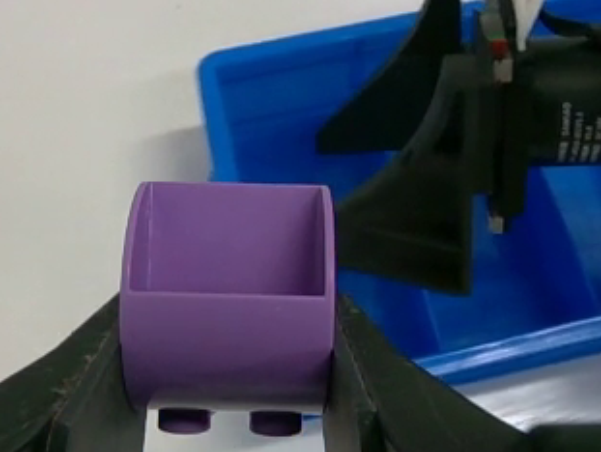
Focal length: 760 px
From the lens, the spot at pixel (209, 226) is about 132 mm away.
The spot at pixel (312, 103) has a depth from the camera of 464 mm.
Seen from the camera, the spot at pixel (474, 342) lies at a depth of 434 mm.
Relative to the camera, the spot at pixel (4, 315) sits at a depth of 446 mm.
